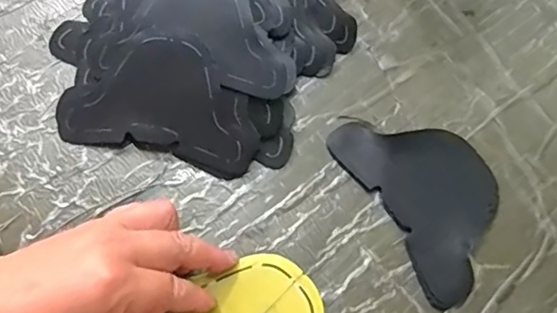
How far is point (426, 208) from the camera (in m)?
0.357
